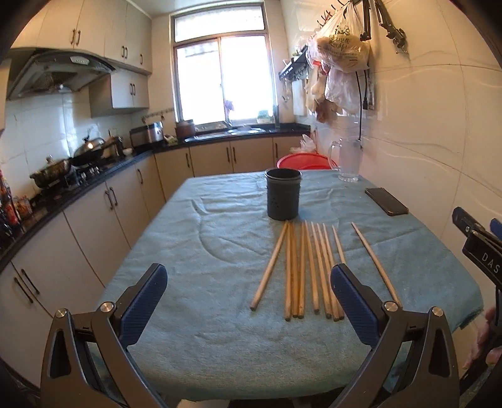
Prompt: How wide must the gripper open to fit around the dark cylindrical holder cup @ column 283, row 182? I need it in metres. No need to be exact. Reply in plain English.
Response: A grasp on the dark cylindrical holder cup @ column 283, row 182 requires a jaw opening of about 0.07 m.

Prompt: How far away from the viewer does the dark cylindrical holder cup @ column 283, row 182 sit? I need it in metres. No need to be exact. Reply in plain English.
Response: The distance from the camera to the dark cylindrical holder cup @ column 283, row 182 is 0.39 m.

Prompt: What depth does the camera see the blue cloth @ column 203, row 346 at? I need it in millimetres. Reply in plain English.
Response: The depth of the blue cloth @ column 203, row 346 is 179 mm.

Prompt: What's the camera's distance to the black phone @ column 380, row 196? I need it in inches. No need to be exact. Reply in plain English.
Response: The depth of the black phone @ column 380, row 196 is 19 in.

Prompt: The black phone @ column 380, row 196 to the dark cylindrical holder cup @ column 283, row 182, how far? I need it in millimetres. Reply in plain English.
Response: The direct distance between the black phone @ column 380, row 196 and the dark cylindrical holder cup @ column 283, row 182 works out to 339 mm.

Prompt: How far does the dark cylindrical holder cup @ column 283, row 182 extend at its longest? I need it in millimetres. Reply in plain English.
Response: The length of the dark cylindrical holder cup @ column 283, row 182 is about 123 mm.

